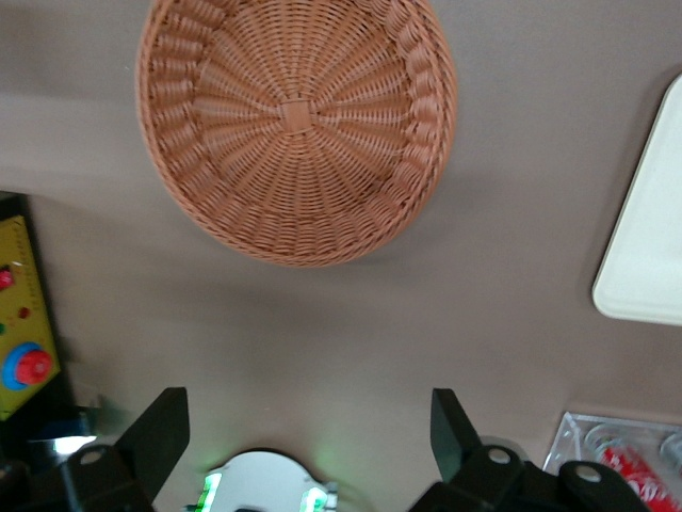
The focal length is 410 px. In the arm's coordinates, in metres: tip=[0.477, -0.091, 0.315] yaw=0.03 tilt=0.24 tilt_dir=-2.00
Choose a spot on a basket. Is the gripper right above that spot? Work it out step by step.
Basket: at (296, 117)
Going straight down, the gripper lands at: (360, 206)
Gap right in the picture ≈ -0.065 m
Gap up in the picture ≈ 0.089 m
Picture right, in the arm's axes = (cos(yaw), sin(yaw)) = (cos(0.03), sin(0.03)) = (1.000, 0.030)
Picture up, in the arm's axes = (-sin(yaw), cos(yaw)) = (-0.030, 1.000)
Move = gap right × picture right + gap up × picture up = -0.065 × (1.000, 0.030) + 0.089 × (-0.030, 1.000) = (-0.068, 0.087) m
Goal = tip + move = (0.477, -0.091) + (-0.068, 0.087) = (0.409, -0.004) m
Distance to move = √((-0.068)² + 0.087²) = 0.110 m
Lined up (within 0.02 m)? 0.110 ≥ 0.02, so no
